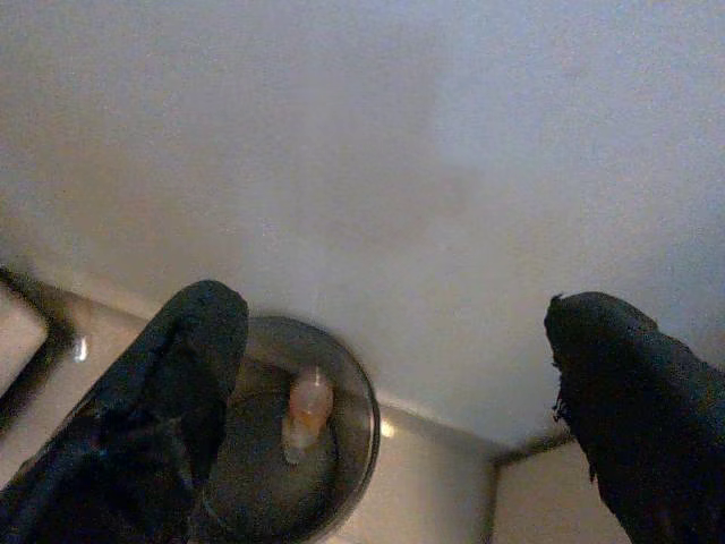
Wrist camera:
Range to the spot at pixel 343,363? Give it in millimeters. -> 549 mm or so.
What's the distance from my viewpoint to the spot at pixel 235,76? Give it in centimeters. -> Somewhere near 26.3 cm.
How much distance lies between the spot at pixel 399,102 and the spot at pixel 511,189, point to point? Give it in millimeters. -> The distance is about 85 mm.
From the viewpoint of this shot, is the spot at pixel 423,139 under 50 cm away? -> yep
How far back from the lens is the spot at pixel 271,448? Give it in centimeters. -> Close to 65.2 cm.
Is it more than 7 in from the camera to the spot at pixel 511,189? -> yep
